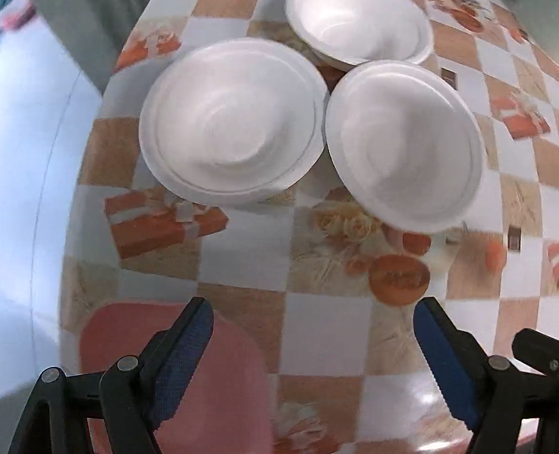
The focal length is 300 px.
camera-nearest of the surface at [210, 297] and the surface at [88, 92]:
The surface at [210, 297].
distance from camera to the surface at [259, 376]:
19.0 centimeters.
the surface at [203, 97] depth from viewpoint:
22.2 centimeters.
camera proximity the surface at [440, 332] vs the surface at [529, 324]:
The surface at [440, 332].
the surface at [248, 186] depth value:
18.9 centimeters.
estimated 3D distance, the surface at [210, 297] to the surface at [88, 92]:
102.7 centimeters.
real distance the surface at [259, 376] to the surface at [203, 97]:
21.4 centimeters.
